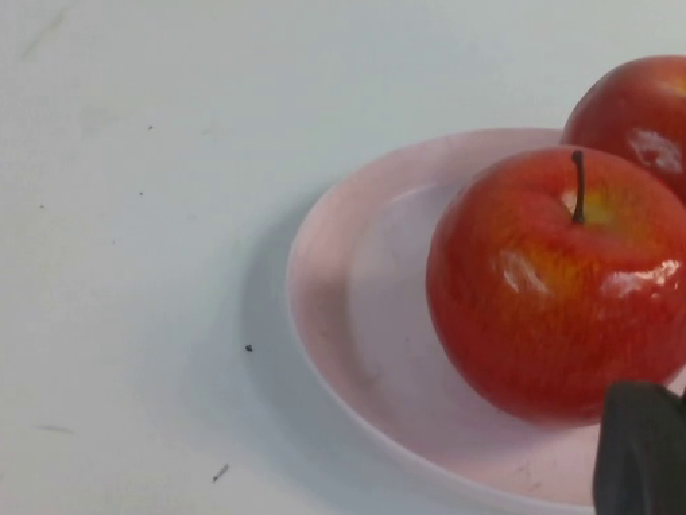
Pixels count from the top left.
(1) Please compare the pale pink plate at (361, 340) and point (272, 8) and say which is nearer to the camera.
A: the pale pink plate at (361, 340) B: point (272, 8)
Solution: A
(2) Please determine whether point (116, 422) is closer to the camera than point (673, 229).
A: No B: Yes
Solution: A
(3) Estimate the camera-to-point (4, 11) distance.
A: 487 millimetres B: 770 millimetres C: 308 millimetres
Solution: A
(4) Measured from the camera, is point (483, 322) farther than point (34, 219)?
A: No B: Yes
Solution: A
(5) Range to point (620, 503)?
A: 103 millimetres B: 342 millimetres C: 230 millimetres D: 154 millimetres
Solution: A
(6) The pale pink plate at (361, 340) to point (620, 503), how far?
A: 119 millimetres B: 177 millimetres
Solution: B
